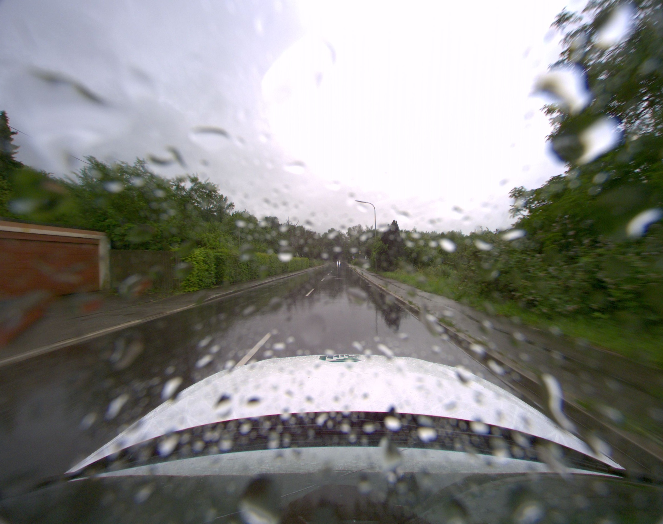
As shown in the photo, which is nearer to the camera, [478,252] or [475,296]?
[475,296]

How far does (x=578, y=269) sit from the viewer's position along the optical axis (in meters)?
5.82

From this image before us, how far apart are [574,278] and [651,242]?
4.64ft

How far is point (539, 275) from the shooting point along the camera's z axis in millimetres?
6208

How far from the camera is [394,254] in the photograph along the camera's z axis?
84.1 feet

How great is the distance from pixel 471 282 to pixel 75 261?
1571 centimetres

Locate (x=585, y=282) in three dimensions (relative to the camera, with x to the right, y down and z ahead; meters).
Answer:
(5.52, 0.48, 5.50)

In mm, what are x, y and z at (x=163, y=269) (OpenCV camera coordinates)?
(-8165, 395, 11725)

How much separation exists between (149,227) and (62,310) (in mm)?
7090

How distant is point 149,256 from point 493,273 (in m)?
14.5

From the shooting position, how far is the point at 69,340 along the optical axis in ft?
15.8

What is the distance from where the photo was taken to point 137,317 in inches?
266

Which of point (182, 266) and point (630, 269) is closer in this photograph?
point (630, 269)

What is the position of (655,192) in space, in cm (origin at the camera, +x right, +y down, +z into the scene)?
(706, -148, 549)

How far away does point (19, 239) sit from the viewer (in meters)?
8.66

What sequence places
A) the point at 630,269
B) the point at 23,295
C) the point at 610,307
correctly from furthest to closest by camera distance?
the point at 23,295 → the point at 610,307 → the point at 630,269

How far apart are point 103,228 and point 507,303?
1724 centimetres

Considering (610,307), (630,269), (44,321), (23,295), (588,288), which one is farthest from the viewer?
(23,295)

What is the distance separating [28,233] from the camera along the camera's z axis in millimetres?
8891

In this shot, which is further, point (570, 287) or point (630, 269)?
point (570, 287)

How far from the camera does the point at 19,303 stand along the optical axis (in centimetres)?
825

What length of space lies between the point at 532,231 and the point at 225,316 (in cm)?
1553

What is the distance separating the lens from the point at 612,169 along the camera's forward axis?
21.8ft
